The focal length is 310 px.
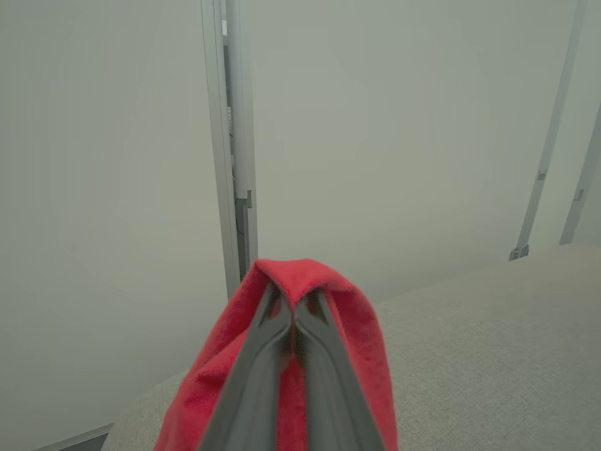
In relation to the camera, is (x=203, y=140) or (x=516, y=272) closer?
(x=516, y=272)

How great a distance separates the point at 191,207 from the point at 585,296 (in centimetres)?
57.0

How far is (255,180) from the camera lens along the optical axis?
59.1 centimetres

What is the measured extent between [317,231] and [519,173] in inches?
29.29

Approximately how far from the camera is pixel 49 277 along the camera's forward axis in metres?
0.45

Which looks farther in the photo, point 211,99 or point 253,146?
point 253,146

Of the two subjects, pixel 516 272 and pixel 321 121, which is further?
pixel 321 121

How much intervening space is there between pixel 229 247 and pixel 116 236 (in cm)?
19.6

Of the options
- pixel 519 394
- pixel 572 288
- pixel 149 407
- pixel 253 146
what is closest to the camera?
pixel 519 394

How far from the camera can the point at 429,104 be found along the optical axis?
28.72 inches

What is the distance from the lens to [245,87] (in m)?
0.53

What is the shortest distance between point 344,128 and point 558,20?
2.388 ft

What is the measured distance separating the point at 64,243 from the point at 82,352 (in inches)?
8.07

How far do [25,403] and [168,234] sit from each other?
0.38 meters

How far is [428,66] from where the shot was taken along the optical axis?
69.3 centimetres

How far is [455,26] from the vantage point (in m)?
0.69

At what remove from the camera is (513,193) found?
1.03 meters

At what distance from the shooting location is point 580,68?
92.4 centimetres

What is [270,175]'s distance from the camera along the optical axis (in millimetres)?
602

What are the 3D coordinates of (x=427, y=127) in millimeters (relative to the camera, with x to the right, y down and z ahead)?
(297, -229, 751)

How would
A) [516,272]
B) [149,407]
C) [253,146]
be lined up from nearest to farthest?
[149,407] < [516,272] < [253,146]

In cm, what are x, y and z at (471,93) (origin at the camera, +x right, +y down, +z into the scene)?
(41.7, -32.0, 78.3)

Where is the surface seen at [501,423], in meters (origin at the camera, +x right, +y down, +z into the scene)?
(0.144, 0.142, 0.209)
